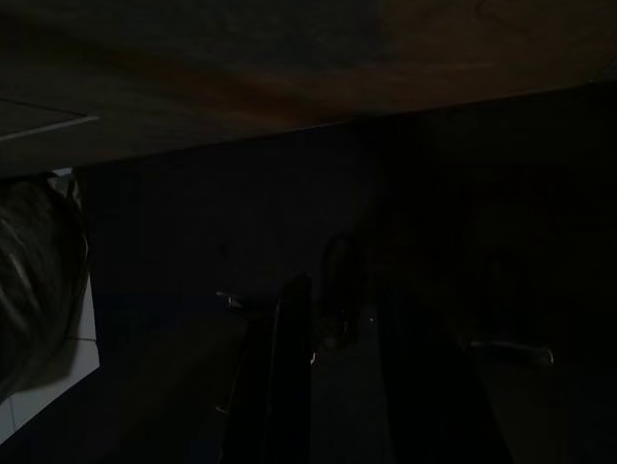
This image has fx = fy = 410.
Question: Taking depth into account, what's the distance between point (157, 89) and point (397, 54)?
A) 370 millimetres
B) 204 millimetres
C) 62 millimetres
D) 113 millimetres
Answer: B) 204 millimetres

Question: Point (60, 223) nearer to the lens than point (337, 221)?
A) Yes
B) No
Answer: B) No

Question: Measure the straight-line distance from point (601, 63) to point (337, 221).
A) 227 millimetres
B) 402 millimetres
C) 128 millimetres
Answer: B) 402 millimetres

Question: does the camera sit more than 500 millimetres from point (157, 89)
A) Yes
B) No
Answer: B) No

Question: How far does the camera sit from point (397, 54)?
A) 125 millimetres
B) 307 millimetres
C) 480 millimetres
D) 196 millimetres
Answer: B) 307 millimetres

